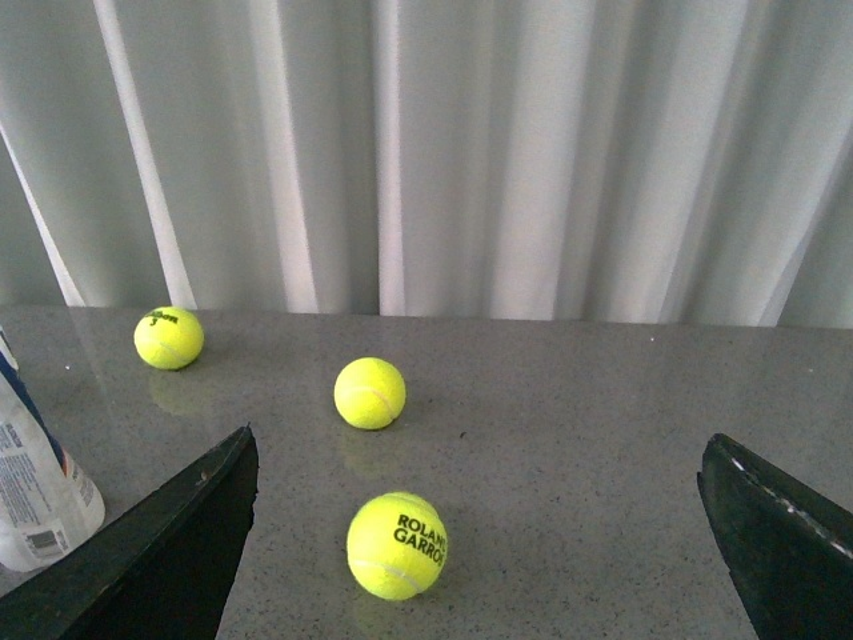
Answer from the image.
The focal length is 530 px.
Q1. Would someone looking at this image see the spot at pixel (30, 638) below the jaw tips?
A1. yes

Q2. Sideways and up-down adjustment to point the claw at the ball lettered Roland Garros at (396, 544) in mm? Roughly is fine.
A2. left by 27 and down by 213

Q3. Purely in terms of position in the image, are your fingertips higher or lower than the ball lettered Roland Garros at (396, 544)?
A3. higher

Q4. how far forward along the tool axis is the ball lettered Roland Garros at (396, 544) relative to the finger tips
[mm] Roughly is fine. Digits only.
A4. 141

